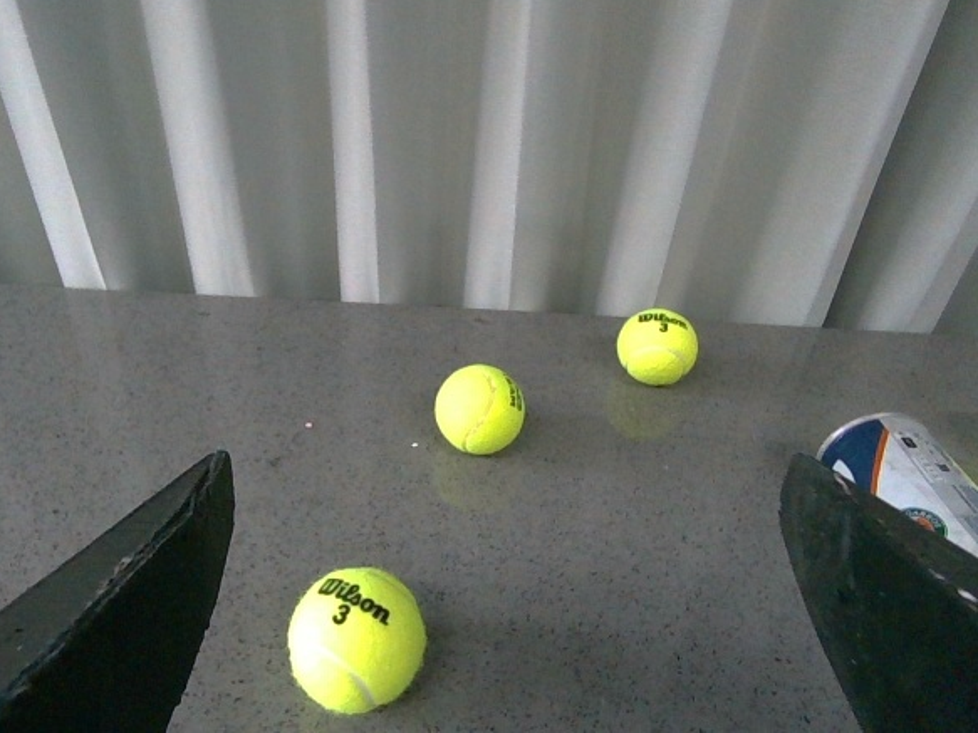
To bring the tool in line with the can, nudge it right.
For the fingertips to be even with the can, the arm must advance 19.9 cm.
